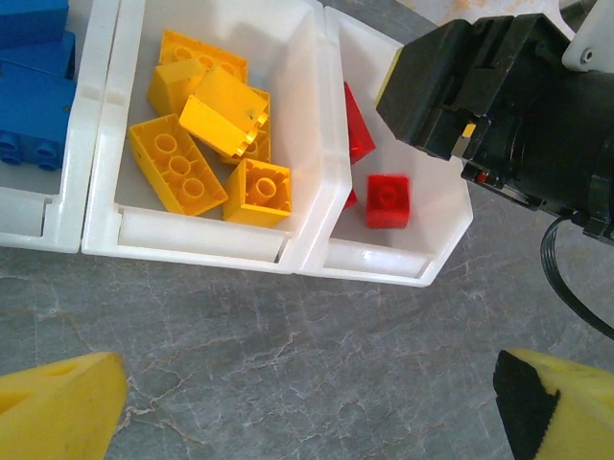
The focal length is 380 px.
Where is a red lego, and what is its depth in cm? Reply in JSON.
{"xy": [389, 191], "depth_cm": 29.9}
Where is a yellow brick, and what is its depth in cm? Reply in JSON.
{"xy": [171, 162], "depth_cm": 22.6}
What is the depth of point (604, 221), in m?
0.145
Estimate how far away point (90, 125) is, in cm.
15.5
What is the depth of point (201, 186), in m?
0.232
